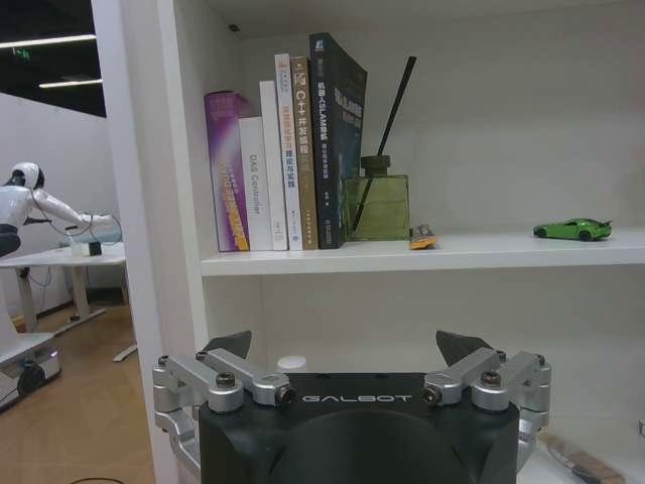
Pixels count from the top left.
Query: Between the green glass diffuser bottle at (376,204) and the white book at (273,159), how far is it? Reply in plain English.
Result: Around 15.3 centimetres, point to point.
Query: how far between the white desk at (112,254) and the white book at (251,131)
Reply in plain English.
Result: Estimated: 291.4 centimetres.
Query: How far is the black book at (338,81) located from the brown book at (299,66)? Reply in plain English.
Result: 5.9 centimetres
